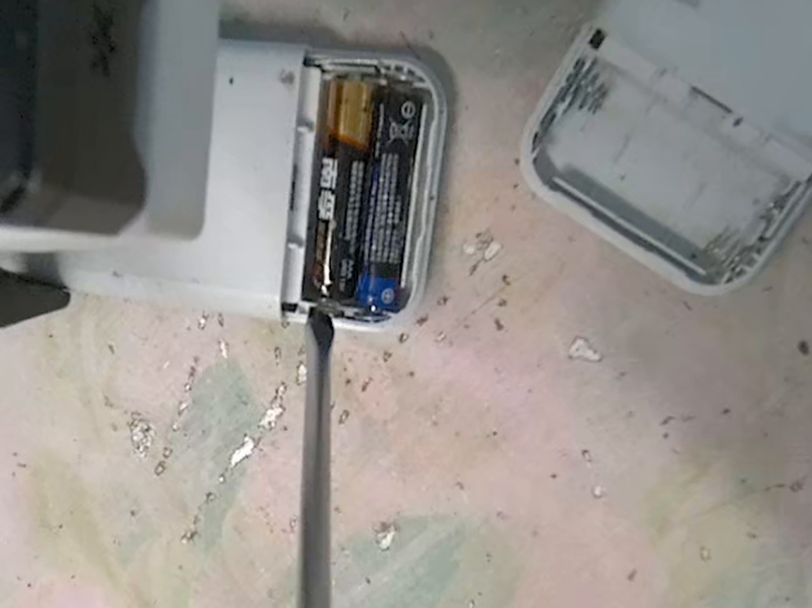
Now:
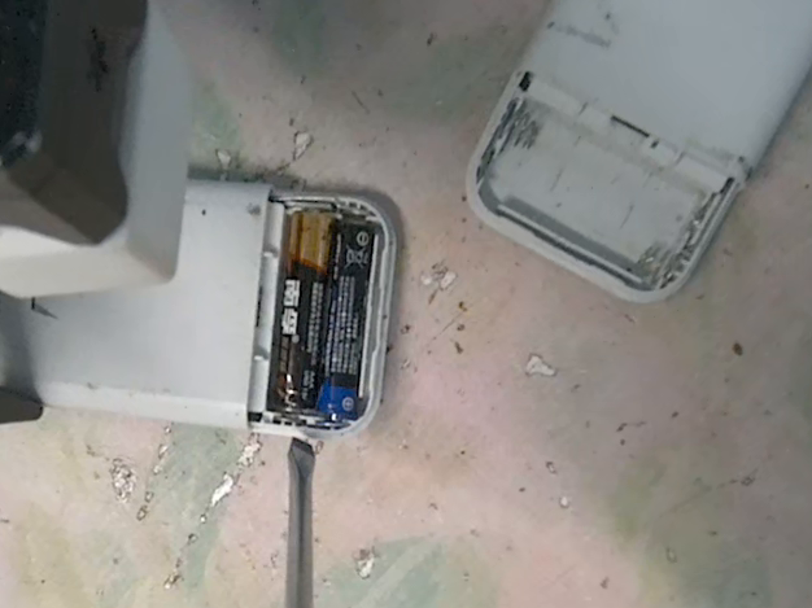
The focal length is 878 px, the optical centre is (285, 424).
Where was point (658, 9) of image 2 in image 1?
out of view
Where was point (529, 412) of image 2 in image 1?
[569, 398]
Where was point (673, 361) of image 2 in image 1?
[731, 355]
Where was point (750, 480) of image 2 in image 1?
[799, 485]
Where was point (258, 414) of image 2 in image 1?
moved
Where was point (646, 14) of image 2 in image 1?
out of view
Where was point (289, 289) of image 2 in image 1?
moved
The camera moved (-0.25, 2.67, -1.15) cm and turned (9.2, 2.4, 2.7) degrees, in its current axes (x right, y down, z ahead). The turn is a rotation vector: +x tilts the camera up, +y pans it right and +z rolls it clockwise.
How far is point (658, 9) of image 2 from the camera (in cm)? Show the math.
In image 1: out of view, so can't triangulate
Estimated depth ~ 18.4 cm
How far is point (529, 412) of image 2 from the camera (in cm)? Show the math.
In image 1: (569, 398)
Lens distortion: small
Without the rotation = (569, 398) rotated by (-9.2, -2.4, -2.7) degrees = (532, 527)
Disparity in y = 527 - 412 = 115 px
Pixels from centre = 527 - 424 = 103 px
Depth = (focal length * move down - pixels from centre * move ahead) / disparity = (878 * 2.67 - 103 * (-1.15)) / 115 = (2344.26 - (-118.45)) / 115 = 2462.71 / 115 = 21.4 cm
